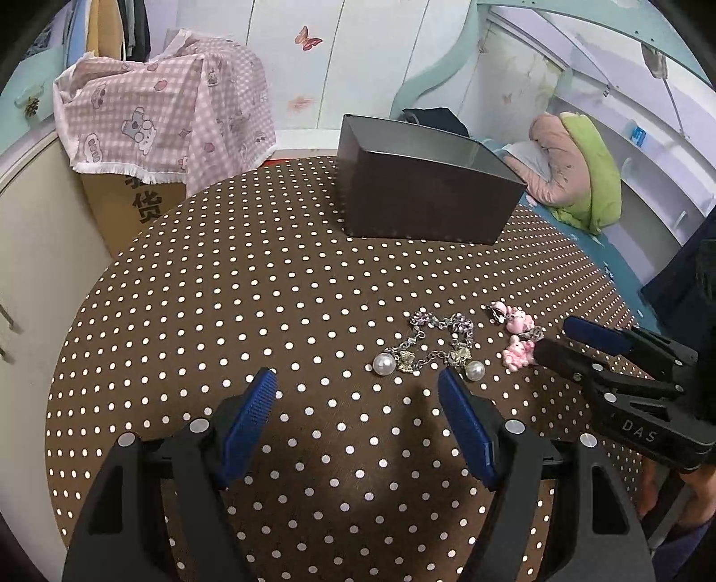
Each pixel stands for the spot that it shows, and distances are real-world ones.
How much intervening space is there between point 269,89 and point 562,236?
1.342 metres

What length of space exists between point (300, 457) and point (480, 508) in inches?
3.64

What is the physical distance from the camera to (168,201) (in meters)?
0.610

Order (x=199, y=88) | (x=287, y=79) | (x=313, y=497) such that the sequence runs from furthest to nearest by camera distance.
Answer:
(x=287, y=79), (x=199, y=88), (x=313, y=497)

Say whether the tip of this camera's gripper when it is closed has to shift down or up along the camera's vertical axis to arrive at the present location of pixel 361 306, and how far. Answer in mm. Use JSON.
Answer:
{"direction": "up", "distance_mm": 31}

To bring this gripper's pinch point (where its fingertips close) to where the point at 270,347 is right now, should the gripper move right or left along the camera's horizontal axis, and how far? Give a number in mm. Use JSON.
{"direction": "left", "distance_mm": 46}

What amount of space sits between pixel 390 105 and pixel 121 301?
1.545 metres

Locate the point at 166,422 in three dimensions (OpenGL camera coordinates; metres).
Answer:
(-0.092, -0.058, -0.099)

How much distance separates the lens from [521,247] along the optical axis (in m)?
0.247

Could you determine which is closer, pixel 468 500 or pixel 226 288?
pixel 468 500

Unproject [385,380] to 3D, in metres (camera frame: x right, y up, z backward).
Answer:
(0.013, -0.041, -0.138)

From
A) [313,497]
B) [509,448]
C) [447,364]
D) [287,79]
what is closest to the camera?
[509,448]

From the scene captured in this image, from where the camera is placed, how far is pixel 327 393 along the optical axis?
128 mm

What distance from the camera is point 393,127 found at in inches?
8.59

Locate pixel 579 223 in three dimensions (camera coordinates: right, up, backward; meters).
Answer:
(1.150, 0.404, -1.071)

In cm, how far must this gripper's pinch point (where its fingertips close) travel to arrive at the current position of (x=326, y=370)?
1.7

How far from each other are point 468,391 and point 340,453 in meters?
0.062

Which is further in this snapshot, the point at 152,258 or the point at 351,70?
the point at 351,70

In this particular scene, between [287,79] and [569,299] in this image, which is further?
[287,79]

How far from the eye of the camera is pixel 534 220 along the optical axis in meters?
0.301

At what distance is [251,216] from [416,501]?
21.7 cm

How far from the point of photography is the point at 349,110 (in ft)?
3.935

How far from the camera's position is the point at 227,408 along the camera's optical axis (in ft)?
0.262

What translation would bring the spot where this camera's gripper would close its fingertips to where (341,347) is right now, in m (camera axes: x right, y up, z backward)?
(-0.009, 0.010, -0.015)

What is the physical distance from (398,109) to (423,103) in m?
0.159

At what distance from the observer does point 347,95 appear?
1128 millimetres

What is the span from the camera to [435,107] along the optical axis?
4.124 feet
